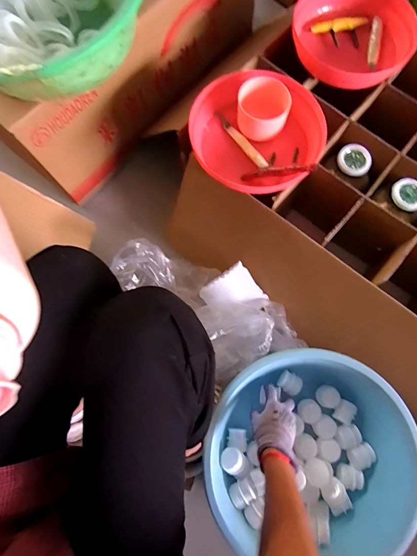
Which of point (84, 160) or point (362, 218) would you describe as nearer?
point (362, 218)

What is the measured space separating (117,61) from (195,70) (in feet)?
1.093

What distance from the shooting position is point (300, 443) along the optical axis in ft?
2.088

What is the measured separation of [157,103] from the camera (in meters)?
0.798

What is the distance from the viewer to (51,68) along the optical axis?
0.437 m

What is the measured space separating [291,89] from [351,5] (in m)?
0.275

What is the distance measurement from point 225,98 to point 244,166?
0.440 feet

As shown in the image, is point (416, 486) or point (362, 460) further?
point (362, 460)

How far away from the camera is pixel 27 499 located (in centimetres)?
32.4

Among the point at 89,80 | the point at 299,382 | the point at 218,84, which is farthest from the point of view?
the point at 299,382

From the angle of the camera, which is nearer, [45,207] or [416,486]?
[416,486]

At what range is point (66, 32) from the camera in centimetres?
54.4

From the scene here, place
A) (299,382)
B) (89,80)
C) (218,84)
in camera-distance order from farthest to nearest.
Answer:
(299,382)
(218,84)
(89,80)

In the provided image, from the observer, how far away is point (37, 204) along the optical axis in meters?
0.647

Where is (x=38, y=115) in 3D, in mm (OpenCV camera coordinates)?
(-290, -278, 563)

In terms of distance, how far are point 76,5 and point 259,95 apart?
14.56 inches

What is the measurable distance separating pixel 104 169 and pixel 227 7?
1.558 ft

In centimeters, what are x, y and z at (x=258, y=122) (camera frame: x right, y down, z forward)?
(8.8, -27.2, 55.9)

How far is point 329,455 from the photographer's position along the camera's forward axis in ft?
2.052

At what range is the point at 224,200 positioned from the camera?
2.026 ft

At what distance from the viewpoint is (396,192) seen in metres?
0.577

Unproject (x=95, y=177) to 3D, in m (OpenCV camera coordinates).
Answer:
(-0.269, -0.241, 0.779)

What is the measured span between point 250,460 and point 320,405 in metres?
0.184
